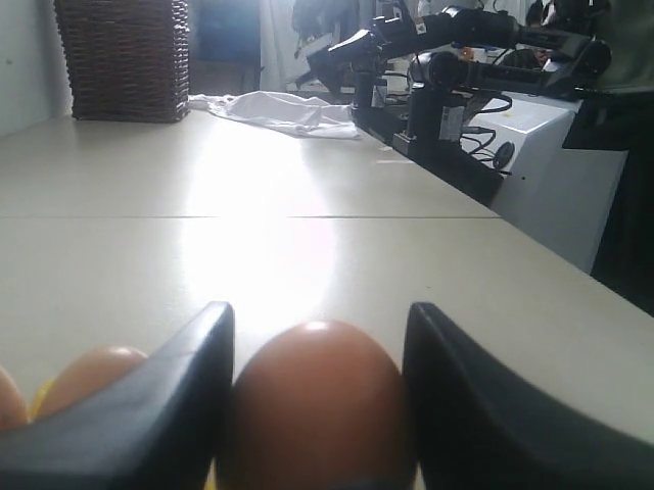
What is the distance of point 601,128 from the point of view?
3.310 feet

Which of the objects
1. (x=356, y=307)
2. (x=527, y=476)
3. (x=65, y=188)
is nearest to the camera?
(x=527, y=476)

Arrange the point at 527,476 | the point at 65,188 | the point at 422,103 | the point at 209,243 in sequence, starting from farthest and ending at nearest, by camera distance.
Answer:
the point at 422,103 → the point at 65,188 → the point at 209,243 → the point at 527,476

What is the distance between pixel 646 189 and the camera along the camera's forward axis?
1027 millimetres

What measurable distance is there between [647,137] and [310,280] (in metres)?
0.89

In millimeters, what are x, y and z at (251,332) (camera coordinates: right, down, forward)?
(-50, 75, 343)

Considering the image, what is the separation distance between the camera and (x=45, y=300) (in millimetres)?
377

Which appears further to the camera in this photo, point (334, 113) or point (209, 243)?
point (334, 113)

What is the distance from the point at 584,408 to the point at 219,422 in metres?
0.25

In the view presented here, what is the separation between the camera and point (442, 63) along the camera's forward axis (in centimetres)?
86.9

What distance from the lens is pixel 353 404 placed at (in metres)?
0.10

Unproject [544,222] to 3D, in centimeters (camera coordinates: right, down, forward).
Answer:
(49.7, -0.1, 114.6)

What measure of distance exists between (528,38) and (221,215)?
646 millimetres

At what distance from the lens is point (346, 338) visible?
0.11m

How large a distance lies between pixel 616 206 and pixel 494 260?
79.3 cm

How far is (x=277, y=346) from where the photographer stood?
112mm

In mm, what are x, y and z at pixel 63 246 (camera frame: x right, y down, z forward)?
(-243, 22, 472)

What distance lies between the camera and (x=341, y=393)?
0.10 metres

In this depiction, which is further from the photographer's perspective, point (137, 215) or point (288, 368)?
point (137, 215)

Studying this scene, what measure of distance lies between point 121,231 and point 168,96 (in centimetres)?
69.6

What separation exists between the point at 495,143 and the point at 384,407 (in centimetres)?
112.9

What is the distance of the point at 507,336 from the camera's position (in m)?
0.35

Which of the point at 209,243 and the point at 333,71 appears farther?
the point at 333,71
